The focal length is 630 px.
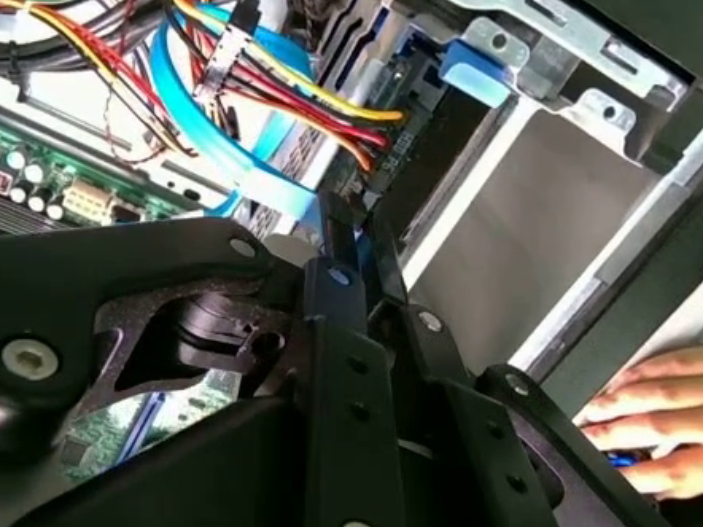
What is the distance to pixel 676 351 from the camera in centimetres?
40.6

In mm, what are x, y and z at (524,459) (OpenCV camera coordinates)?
(25, 28, 92)

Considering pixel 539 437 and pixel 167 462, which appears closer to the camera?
pixel 167 462

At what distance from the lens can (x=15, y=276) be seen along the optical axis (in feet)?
0.250

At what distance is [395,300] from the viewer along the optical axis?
132 mm

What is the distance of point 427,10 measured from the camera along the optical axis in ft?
0.527

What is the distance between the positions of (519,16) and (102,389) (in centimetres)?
11.5

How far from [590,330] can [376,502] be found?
12.6 centimetres

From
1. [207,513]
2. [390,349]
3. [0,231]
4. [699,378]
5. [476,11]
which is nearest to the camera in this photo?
[207,513]

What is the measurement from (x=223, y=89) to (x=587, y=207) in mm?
132

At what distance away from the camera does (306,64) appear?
19.8cm

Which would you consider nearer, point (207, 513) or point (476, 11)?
point (207, 513)

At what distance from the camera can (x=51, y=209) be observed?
0.291 m

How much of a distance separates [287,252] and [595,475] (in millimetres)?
70

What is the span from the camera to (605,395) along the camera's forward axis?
42.0 cm

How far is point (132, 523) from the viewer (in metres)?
0.062

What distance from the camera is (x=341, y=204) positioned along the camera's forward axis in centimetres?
15.4

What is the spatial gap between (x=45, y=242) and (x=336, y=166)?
0.332 feet

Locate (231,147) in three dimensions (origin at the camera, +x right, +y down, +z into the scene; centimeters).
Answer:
(-2.9, -2.8, 15.3)

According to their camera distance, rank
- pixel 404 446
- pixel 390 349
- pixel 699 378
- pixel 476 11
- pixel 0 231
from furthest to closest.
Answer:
pixel 699 378
pixel 0 231
pixel 476 11
pixel 390 349
pixel 404 446

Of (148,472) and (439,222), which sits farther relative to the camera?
(439,222)

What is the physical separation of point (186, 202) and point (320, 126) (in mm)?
174

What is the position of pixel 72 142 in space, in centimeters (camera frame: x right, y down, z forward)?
(-13.5, -5.8, 29.6)
